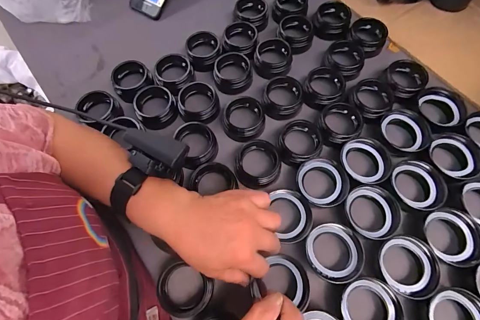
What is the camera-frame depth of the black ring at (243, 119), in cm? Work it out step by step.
Edges: (244, 96), (244, 142)
Physical size across the line of sight ≈ 7.0 cm
Apparent size = 142 - 96 = 46 px
Focal length ≈ 280 px
Depth = focal length × physical size / apparent size = 280 × 7.0 / 46 = 42.6 cm
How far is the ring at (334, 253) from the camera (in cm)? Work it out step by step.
Edges: (334, 223), (334, 283)
Physical size across the line of sight ≈ 7.5 cm
Apparent size = 283 - 223 = 60 px
Depth = focal length × physical size / apparent size = 280 × 7.5 / 60 = 35.0 cm
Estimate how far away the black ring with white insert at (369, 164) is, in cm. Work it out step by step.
Edges: (340, 161), (391, 161)
Physical size across the line of sight ≈ 7.2 cm
Apparent size = 391 - 340 = 51 px
Depth = focal length × physical size / apparent size = 280 × 7.2 / 51 = 39.5 cm
